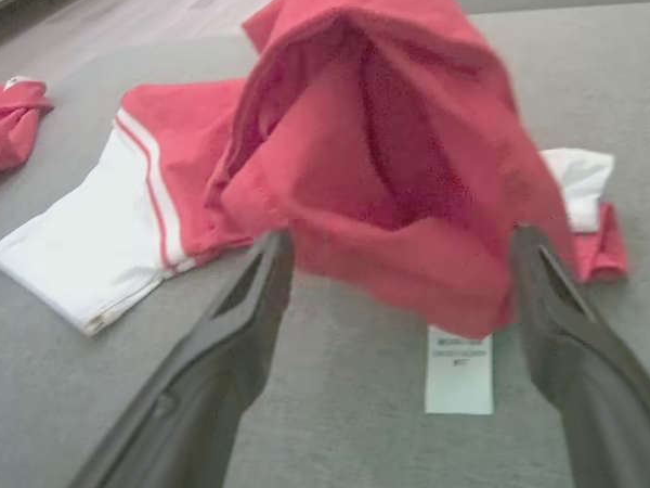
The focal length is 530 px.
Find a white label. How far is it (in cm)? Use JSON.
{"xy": [457, 355], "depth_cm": 21.4}
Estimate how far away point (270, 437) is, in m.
0.213
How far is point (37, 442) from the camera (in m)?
0.241
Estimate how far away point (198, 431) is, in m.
0.069
